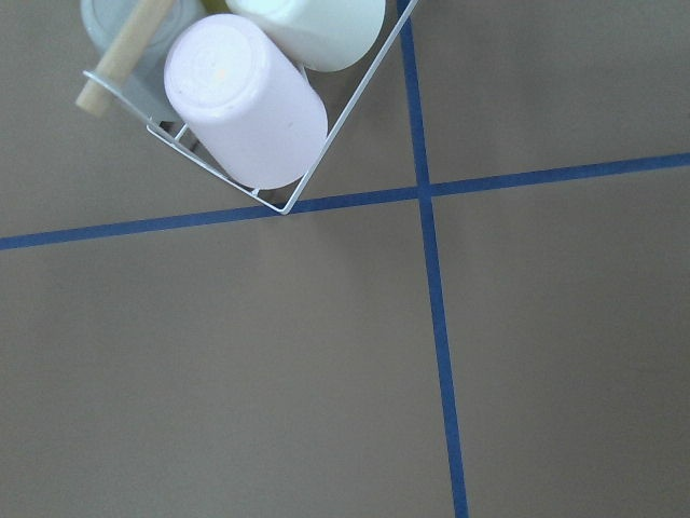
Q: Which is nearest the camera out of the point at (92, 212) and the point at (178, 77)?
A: The point at (178, 77) is closest.
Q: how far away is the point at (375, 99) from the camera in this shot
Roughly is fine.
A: The camera is 0.40 m from the point at (375, 99).
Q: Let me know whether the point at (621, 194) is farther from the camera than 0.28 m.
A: yep
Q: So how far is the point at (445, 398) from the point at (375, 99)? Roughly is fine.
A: Straight line: 0.24 m.
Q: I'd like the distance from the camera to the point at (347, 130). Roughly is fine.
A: Roughly 0.40 m.
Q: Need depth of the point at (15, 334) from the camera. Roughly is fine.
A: That's 0.41 m.
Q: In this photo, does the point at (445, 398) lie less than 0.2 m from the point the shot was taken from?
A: nope
